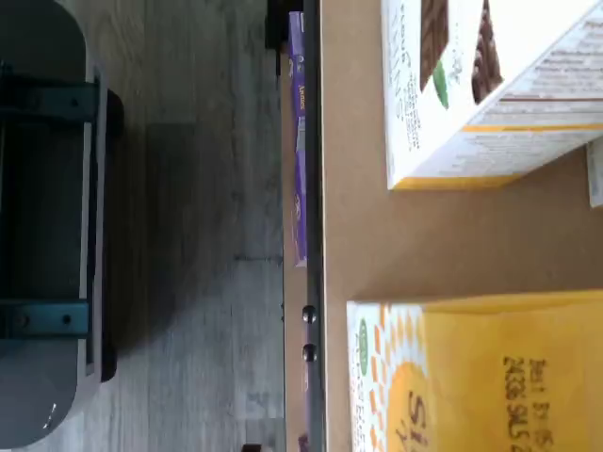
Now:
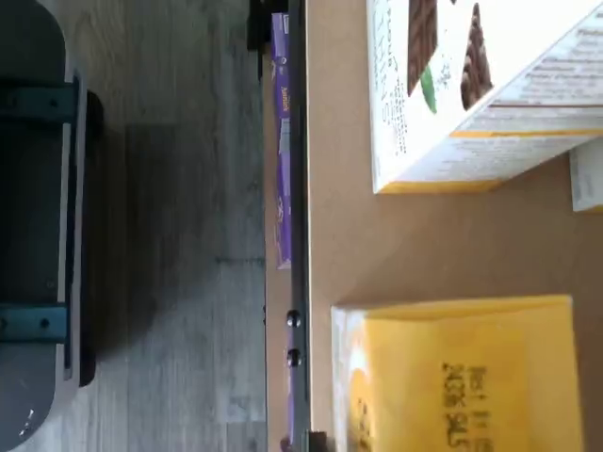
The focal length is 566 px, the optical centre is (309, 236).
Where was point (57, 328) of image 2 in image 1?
[78, 323]
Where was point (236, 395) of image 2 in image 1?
[254, 391]
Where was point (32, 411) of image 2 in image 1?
[55, 406]
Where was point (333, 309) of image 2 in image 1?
[349, 304]
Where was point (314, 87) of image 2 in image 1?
[328, 84]
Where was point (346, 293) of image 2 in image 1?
[360, 289]
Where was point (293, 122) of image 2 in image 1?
[308, 120]
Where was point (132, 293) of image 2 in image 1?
[152, 290]
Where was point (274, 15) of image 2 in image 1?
[291, 14]
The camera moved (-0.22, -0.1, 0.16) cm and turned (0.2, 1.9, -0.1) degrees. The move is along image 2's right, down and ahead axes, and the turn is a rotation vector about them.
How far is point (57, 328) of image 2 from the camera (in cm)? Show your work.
In image 1: (78, 323)
Lens distortion: small
Without the rotation = (78, 323) rotated by (-0.2, -1.9, 0.1) degrees = (56, 326)
Shift in y = 326 - 328 = -2 px, too small to triangulate
Estimated depth ≈ 59.4 cm
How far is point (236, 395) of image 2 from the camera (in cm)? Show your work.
In image 1: (254, 391)
Lens distortion: small
Without the rotation = (254, 391) rotated by (-0.2, -1.9, 0.1) degrees = (235, 394)
Shift in x = 235 - 236 = -1 px, too small to triangulate
Estimated depth ≈ 96.4 cm
